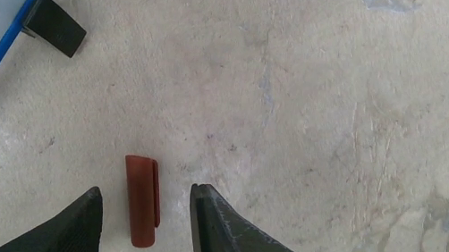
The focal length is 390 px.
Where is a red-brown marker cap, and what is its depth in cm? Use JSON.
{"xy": [142, 172], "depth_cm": 17.1}
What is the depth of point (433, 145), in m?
0.21
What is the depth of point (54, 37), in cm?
14.4
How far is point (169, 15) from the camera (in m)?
0.17
